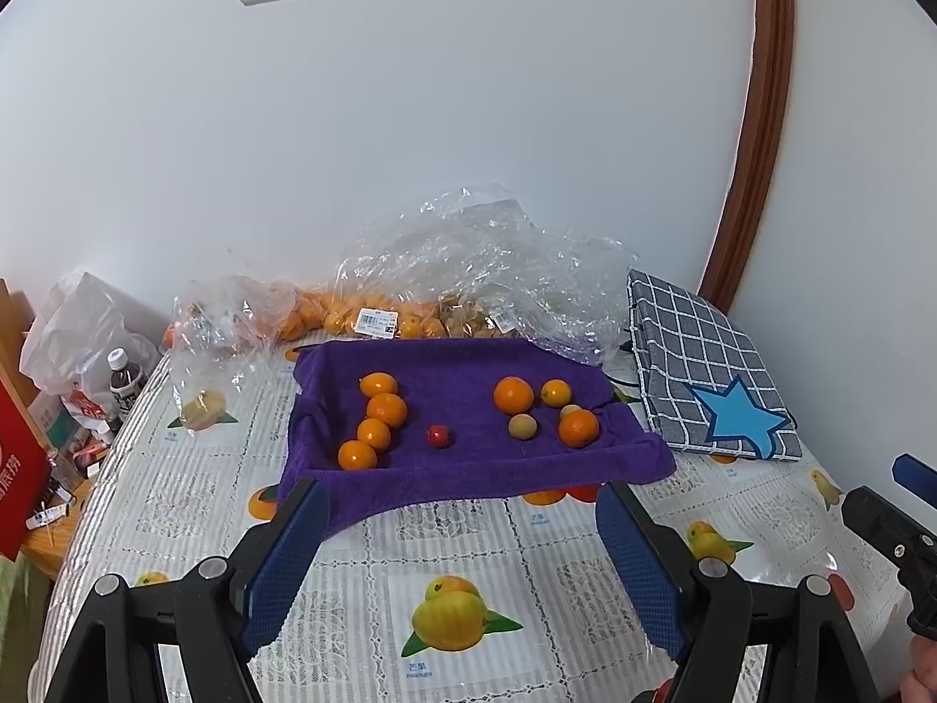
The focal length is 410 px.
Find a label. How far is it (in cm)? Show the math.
Location: (378, 320)
Endpoints: (355, 321), (398, 326)
Size in the image = sqrt((398 - 355)**2 + (326 - 321)**2) = 43 px
Actual size ~ 6.1 cm
Depth = focal length * actual size / size in the image = 410 * 6.1 / 43 = 58.2 cm
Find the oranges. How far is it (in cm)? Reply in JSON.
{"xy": [330, 320], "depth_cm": 55.2}
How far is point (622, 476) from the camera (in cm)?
37.4
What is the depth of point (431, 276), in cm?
58.0
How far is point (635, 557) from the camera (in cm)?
8.7
